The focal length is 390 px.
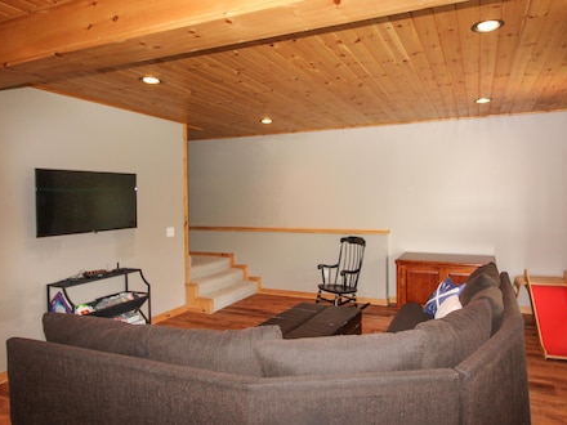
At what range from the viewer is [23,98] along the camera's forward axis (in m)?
3.72

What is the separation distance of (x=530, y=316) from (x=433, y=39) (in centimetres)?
382

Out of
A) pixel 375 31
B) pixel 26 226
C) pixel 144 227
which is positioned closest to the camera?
pixel 375 31

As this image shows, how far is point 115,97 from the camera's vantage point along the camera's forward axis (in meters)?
4.11

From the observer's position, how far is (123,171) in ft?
15.0

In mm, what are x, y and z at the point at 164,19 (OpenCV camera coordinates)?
(-533, -882, 1875)

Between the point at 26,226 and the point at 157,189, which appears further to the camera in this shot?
the point at 157,189

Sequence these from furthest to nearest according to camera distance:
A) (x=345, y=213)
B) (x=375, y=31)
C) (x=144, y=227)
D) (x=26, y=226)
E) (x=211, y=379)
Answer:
1. (x=345, y=213)
2. (x=144, y=227)
3. (x=26, y=226)
4. (x=375, y=31)
5. (x=211, y=379)

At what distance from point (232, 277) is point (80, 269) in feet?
7.82

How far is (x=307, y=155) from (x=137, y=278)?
9.49 feet

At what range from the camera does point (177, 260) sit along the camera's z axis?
17.4 ft

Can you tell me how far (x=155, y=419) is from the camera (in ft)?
6.01

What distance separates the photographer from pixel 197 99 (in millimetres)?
4145

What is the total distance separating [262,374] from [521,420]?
1.43 metres

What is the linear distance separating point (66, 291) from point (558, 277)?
5365 millimetres

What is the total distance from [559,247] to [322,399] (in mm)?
4321

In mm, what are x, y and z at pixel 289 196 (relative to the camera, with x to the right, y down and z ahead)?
(116, -254, 6186)

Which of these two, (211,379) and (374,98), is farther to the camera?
(374,98)

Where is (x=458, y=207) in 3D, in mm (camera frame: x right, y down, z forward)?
(2341, -61, 4960)

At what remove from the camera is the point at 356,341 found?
1762 millimetres

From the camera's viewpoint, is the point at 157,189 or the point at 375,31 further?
the point at 157,189

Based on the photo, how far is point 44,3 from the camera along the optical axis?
223 cm

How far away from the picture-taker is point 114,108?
4499mm
